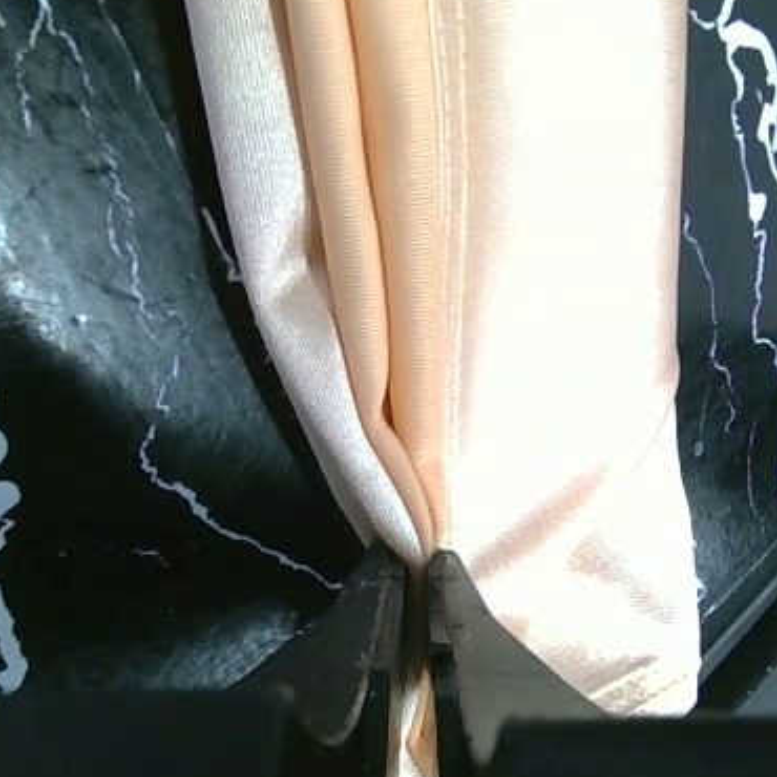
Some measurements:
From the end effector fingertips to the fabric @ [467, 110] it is 3.1 in.
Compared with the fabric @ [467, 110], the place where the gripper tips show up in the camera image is lower.
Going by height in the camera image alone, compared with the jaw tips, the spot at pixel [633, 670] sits lower.
